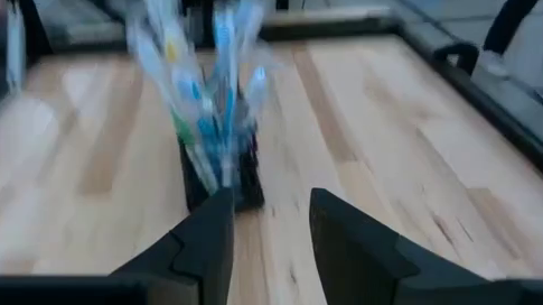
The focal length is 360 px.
How far the fingers are from the station located at (214, 129)? (Unit: centimetres) Format: JSON Answer: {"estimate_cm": 22.3}
